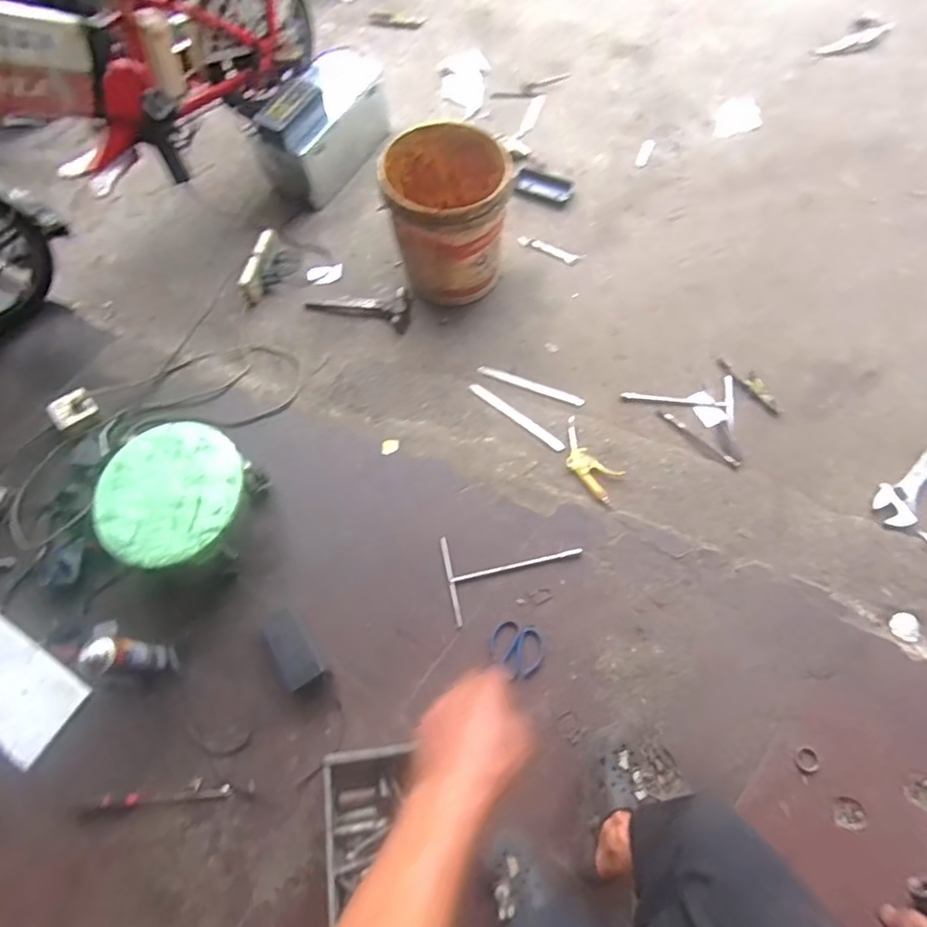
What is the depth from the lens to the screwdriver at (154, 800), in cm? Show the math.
Opposite edges: (76, 810), (233, 788)
True span across the line of sight ≈ 31.3 cm
Apparent span = √((233 − 76)² + (810 − 788)²) = 159 px
Focal length ≈ 610 px
Depth = focal length × true span / apparent span = 610 × 31.3 / 159 = 120.1 cm
